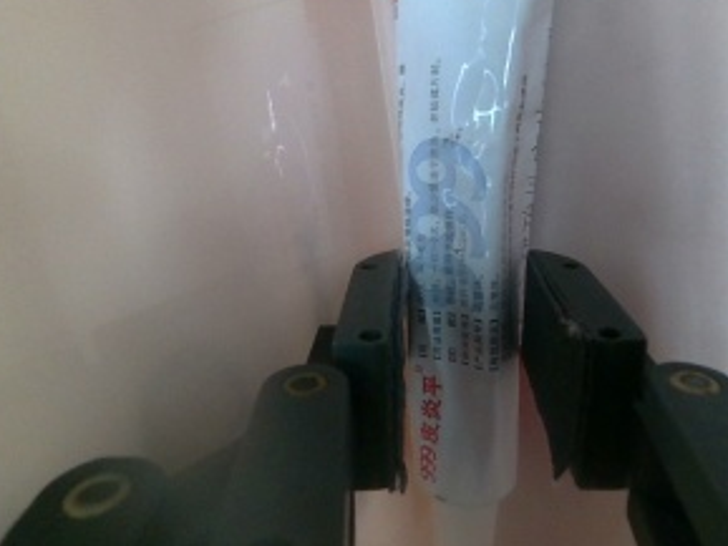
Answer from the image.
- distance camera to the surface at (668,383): 65 mm
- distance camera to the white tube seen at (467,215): 85 mm
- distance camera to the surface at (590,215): 100 mm
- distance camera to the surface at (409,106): 84 mm
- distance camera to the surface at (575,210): 97 mm
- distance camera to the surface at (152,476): 62 mm
